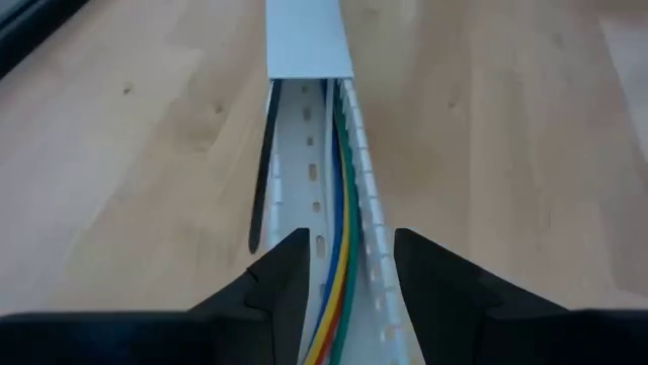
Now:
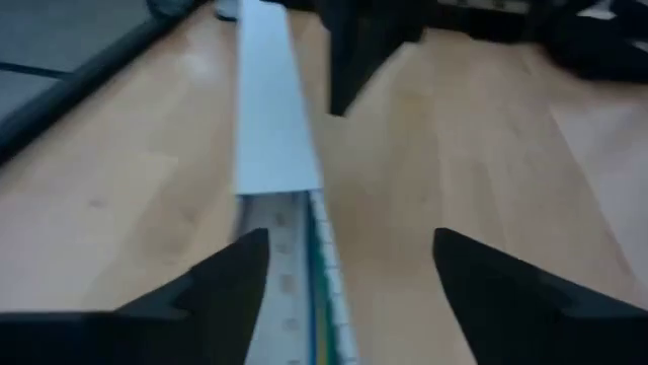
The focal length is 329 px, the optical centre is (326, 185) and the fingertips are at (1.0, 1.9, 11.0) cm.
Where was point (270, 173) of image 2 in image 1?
[305, 56]
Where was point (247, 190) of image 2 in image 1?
[278, 74]
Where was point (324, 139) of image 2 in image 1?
[354, 39]
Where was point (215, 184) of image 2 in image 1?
[242, 77]
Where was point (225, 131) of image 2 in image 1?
[250, 23]
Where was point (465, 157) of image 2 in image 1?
[498, 67]
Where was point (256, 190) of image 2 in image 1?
[288, 75]
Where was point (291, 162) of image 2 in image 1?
[322, 46]
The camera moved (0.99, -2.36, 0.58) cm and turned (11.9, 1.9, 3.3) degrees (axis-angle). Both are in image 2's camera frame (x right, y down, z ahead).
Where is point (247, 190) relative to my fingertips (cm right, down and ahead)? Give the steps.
Same point in image 1: (278, 74)
Lens distortion: small
Without the rotation = (278, 74) rotated by (-11.9, -1.9, -3.3) degrees = (265, 149)
Disparity in y = 149 - 190 = -41 px
Pixels from centre = 149 - 185 = -36 px
Depth = (focal length · move down - pixels from centre · move ahead) / disparity = (329 · (-2.36) - (-36) · 0.58) / (-41) = (-776.44 - (-20.88)) / (-41) = -755.56 / (-41) = 18.4 cm
Right of the camera = (x - centre x) · depth / focal length = (247 - 326) · 18.4 / 329 = -4.4 cm
Down from the camera = (y - centre y) · depth / focal length = (190 - 185) · 18.4 / 329 = 0.3 cm
Offset = (right, down, depth) - fingertips = (-4.4, 0.3, 18.4) - (1.0, 1.9, 11.0) = (-5.4, -1.6, 7.4) cm
If I closed now, would that point be between the fingertips? no
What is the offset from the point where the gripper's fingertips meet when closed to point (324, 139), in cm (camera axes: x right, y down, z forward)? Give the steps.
Same point in image 1: (354, 39)
Lens distortion: small
Without the rotation = (354, 39) rotated by (-11.9, -1.9, -3.3) degrees = (336, 114)
Disparity in y = 114 - 139 = -25 px
Pixels from centre = 114 - 185 = -71 px
Depth = (focal length · move down - pixels from centre · move ahead) / disparity = (329 · (-2.36) - (-71) · 0.58) / (-25) = (-776.44 - (-41.18)) / (-25) = -735.26 / (-25) = 29.4 cm
Right of the camera = (x - centre x) · depth / focal length = (324 - 326) · 29.4 / 329 = -0.2 cm
Down from the camera = (y - centre y) · depth / focal length = (139 - 185) · 29.4 / 329 = -4.1 cm
Offset = (right, down, depth) - fingertips = (-0.2, -4.1, 29.4) - (1.0, 1.9, 11.0) = (-1.2, -6.0, 18.4) cm
If I closed now, would that point be between the fingertips? no
